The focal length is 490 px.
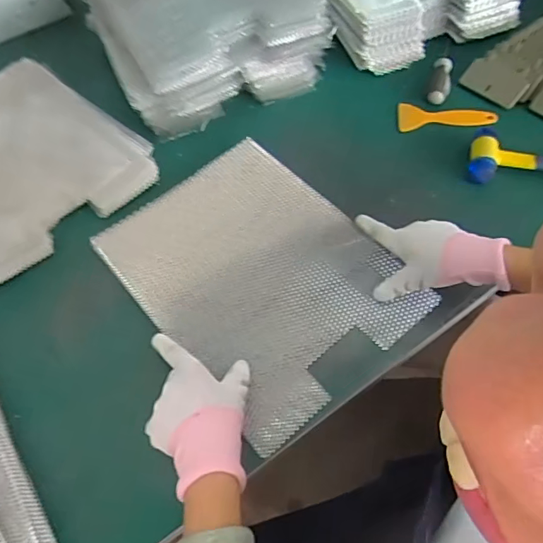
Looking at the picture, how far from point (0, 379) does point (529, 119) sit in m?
0.713

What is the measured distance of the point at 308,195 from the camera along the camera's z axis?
60.3 cm

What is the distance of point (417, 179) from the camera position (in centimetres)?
63.1

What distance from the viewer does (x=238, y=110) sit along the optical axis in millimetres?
714

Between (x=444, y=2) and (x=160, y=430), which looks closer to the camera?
(x=160, y=430)

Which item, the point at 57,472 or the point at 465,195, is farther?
the point at 465,195

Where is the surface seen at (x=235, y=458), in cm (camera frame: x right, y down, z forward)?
(-2.8, 14.5, 38.2)

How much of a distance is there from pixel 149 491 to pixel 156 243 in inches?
10.79

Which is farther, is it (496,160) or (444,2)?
(444,2)

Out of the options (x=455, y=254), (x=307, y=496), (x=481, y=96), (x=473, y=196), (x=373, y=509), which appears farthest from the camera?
(x=307, y=496)

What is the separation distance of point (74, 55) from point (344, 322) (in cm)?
66.5

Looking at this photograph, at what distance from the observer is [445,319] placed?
0.511 m

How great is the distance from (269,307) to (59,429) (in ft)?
0.825

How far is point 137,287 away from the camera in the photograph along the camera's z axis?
0.553 m

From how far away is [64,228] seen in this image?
2.006 ft

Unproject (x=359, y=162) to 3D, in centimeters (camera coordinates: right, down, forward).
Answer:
(11.8, -14.6, 65.3)

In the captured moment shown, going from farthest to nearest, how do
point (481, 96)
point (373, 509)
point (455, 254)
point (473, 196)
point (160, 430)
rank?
point (481, 96)
point (473, 196)
point (373, 509)
point (455, 254)
point (160, 430)

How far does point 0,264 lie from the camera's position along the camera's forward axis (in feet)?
1.881

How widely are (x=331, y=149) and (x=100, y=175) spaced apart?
1.025 ft

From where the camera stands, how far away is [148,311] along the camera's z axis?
53.5cm

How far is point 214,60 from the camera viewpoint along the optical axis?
0.635 meters

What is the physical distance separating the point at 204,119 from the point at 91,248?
0.253 m

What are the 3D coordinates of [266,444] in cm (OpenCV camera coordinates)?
(-0.5, 16.2, 46.0)
